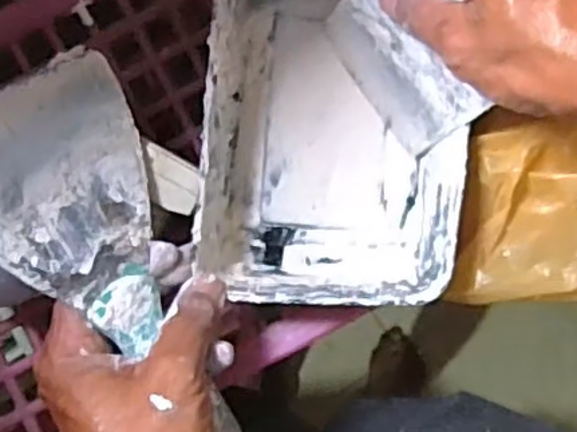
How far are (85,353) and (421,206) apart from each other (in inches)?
7.00

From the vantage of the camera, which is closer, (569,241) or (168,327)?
(168,327)

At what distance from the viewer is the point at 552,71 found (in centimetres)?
26.8

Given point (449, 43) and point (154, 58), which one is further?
point (154, 58)

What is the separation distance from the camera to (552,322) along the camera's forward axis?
4.140 feet

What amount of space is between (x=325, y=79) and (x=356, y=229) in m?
0.077

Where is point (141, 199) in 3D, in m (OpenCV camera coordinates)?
(-0.065, -0.007, 0.345)

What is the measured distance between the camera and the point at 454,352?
125.2cm

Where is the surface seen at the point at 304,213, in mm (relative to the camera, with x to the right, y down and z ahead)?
(8, -1, 395)

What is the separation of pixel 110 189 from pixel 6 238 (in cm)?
4.9

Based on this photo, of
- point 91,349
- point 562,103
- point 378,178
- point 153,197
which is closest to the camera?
point 562,103

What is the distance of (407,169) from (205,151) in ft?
0.344

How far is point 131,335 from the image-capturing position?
328 mm

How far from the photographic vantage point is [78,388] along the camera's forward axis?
306 millimetres

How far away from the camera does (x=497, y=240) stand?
0.377 meters

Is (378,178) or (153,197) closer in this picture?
(153,197)

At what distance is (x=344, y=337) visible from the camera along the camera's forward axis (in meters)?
1.277

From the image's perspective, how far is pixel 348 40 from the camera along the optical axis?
0.384 m

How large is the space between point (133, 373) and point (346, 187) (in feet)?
0.481

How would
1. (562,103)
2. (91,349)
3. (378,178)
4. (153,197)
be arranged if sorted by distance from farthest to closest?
(378,178) > (153,197) > (91,349) > (562,103)

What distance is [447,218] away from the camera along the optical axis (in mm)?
357

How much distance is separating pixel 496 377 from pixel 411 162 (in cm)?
94.1

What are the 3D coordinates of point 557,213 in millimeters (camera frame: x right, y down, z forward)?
(121, -1, 360)
